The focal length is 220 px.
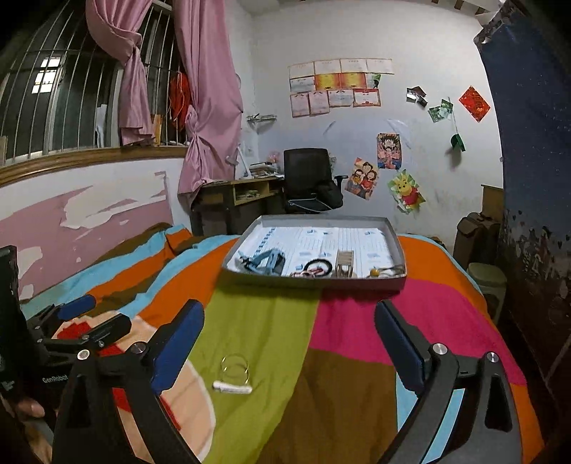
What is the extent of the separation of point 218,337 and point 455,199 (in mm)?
2350

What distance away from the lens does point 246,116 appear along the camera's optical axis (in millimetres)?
2000

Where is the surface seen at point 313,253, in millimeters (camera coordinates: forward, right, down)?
(463, 55, 27)

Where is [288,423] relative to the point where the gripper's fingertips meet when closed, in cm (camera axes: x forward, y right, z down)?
(6.9, 0.0, 18.6)

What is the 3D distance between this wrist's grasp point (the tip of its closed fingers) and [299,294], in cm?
25.7

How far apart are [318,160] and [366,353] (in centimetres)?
196.4

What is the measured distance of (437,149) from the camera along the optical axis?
1.65m

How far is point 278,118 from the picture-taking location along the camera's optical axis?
210.5cm

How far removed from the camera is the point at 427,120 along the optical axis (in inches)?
62.56

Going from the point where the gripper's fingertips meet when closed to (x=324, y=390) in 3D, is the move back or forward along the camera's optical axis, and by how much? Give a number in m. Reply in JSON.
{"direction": "forward", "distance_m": 0.111}

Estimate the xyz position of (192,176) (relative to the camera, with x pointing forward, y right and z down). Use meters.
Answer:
(1.280, -0.612, -0.414)

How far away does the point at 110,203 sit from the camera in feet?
2.69

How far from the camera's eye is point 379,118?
1770mm

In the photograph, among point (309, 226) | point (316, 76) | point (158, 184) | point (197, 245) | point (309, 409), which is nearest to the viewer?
point (309, 409)

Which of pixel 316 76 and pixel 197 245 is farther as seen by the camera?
pixel 316 76

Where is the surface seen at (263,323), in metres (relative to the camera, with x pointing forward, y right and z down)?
(0.349, -0.040, 0.139)

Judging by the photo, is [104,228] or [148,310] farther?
[104,228]

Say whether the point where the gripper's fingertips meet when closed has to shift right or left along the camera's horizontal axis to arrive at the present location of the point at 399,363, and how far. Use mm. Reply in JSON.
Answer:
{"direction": "right", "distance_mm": 46}

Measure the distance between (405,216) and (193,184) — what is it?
1.91m

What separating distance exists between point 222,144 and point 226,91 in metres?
0.49

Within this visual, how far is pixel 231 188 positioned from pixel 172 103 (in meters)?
0.80

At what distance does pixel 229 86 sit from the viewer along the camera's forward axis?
1.49 metres

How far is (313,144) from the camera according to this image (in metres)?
2.08

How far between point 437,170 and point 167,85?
242.2 centimetres

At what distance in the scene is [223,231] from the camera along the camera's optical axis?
139.0 centimetres

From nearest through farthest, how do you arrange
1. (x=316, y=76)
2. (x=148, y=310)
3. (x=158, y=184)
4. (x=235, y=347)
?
(x=235, y=347) → (x=148, y=310) → (x=158, y=184) → (x=316, y=76)
